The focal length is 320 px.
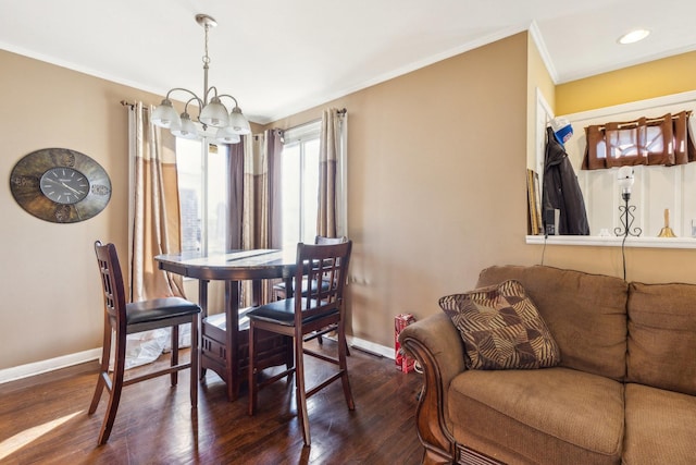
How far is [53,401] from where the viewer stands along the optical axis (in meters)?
2.12

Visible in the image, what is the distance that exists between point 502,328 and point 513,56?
183 centimetres

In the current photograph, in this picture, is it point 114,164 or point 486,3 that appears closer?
point 486,3

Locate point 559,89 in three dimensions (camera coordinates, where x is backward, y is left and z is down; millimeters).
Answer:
(-2936, -1947, -1312)

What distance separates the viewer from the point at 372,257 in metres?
2.99

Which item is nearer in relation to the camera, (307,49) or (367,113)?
(307,49)

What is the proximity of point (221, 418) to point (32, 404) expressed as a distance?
4.31ft

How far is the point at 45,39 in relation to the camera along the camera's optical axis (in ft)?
7.68

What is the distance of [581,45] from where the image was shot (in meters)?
2.38

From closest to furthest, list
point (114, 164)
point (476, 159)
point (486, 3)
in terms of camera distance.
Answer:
point (486, 3), point (476, 159), point (114, 164)

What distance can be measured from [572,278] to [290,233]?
9.49 feet

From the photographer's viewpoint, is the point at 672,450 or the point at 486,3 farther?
the point at 486,3

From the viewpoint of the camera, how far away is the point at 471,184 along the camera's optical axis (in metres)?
2.39

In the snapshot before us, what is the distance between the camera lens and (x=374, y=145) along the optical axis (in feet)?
9.75

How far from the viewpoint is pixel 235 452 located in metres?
1.63

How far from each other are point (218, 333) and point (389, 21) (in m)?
2.46

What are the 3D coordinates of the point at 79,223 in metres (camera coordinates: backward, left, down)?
(-2.75, 2.31, -0.07)

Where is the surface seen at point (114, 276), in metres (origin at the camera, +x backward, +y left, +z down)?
(-1.73, 1.27, 0.24)

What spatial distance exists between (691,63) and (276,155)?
373 cm

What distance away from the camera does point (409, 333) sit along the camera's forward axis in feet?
5.11

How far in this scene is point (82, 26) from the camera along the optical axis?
219cm

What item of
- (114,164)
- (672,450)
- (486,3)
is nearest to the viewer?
(672,450)

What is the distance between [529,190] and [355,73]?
1.78m
